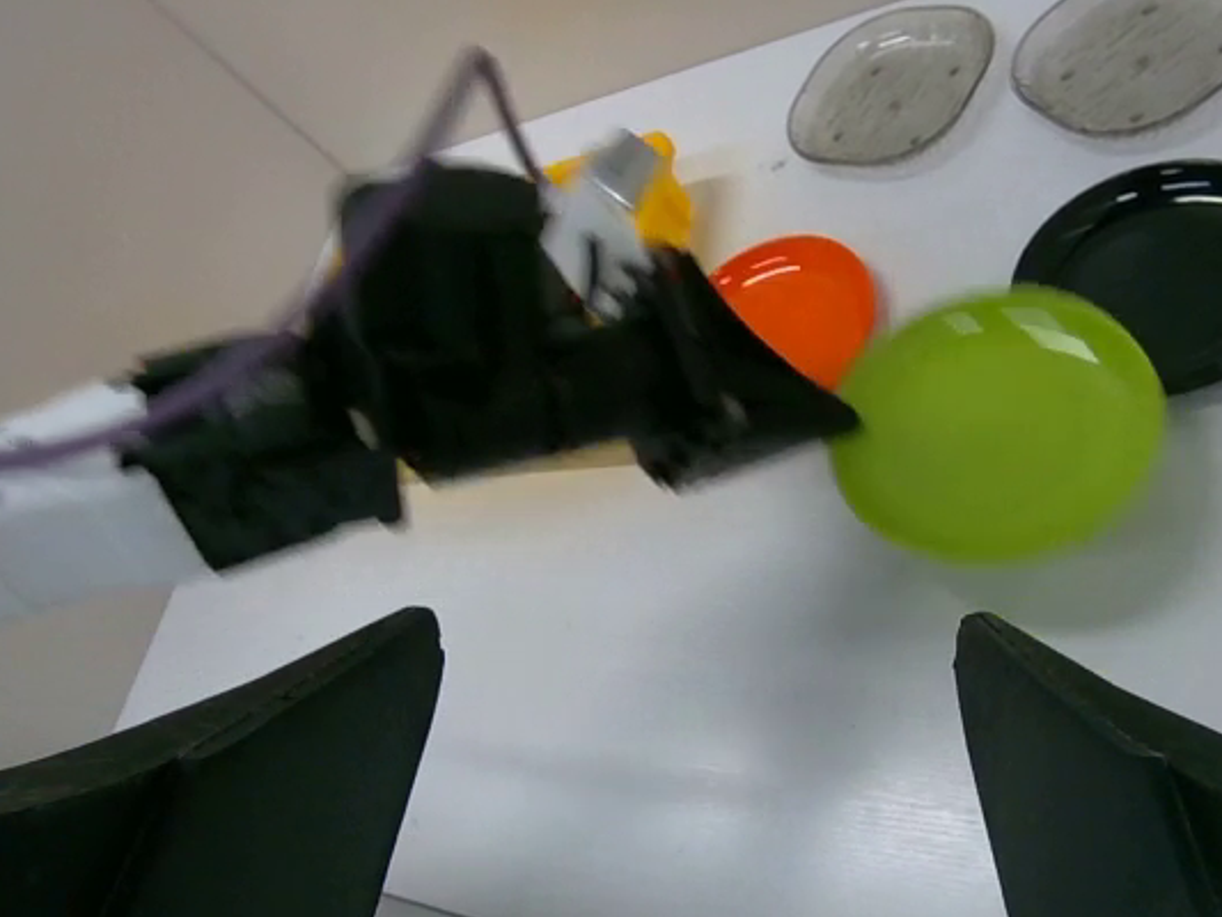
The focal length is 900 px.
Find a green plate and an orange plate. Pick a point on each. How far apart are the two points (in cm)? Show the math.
Green plate: at (1012, 409), depth: about 42.7 cm
Orange plate: at (803, 292), depth: about 60.4 cm
Gap across the image: about 13.0 cm
Depth gap = 60.4 - 42.7 = 17.7 cm
Distance = sqrt(gap across the image^2 + depth gap^2) = sqrt(13.0^2 + 17.7^2) = 22.0 cm
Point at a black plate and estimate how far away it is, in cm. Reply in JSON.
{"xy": [1200, 253], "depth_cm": 47.8}
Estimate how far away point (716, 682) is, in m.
0.52
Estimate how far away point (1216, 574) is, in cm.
41.2
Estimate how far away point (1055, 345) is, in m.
0.43
